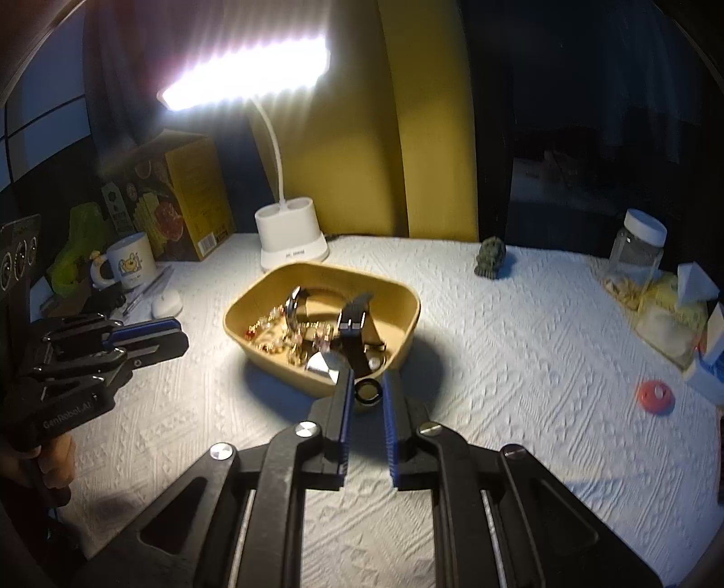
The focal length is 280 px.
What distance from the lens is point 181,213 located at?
376 mm

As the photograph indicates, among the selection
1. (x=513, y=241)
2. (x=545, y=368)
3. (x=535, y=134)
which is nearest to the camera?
(x=545, y=368)

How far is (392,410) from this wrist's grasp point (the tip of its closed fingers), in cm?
4.0

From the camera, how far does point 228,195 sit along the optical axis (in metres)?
0.477

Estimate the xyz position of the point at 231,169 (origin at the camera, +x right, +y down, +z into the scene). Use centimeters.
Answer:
(-26.1, -25.7, 44.6)

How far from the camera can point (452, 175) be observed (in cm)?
32.0

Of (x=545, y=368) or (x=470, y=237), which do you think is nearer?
(x=545, y=368)

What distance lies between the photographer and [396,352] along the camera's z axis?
18.2cm

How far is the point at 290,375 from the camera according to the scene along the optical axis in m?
0.196

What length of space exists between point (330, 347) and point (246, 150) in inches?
16.41

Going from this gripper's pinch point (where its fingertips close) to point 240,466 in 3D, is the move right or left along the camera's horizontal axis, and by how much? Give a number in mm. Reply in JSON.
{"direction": "left", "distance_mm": 38}

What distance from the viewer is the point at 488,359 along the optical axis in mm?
231

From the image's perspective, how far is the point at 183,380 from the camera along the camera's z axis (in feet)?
0.796

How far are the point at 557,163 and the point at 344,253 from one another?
0.363 meters

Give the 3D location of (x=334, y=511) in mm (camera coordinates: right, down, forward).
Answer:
(-21, 141, 147)

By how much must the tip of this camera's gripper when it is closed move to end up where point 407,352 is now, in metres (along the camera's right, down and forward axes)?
(0.033, 0.004, 0.095)

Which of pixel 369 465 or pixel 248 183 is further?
pixel 248 183

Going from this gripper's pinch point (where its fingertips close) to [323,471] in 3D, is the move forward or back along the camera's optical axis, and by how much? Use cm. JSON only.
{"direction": "back", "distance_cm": 6.3}

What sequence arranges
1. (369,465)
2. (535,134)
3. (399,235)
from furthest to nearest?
(399,235)
(535,134)
(369,465)

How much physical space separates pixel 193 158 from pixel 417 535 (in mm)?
573

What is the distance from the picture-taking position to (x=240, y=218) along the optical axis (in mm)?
511

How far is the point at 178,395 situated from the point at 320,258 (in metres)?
0.260

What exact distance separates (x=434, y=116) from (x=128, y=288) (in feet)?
1.892

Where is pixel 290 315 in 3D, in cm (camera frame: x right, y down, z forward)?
(-6.9, 1.2, 24.8)

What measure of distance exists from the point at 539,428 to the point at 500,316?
0.130 meters

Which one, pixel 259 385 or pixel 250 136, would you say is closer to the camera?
pixel 259 385

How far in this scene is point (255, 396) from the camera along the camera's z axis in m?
0.227
